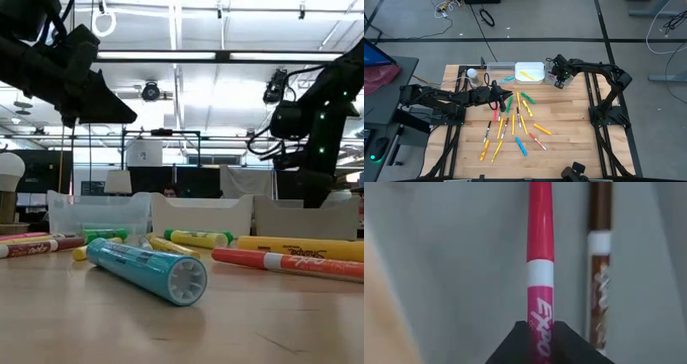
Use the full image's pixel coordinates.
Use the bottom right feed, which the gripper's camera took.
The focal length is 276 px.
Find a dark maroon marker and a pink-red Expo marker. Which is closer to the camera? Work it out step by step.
Dark maroon marker: at (598, 261), depth ≈ 14.1 cm
Pink-red Expo marker: at (539, 294), depth ≈ 10.2 cm
Compare the depths: 10.2 < 14.1
Answer: pink-red Expo marker
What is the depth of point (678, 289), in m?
0.153
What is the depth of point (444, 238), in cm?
13.5
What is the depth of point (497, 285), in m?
0.142
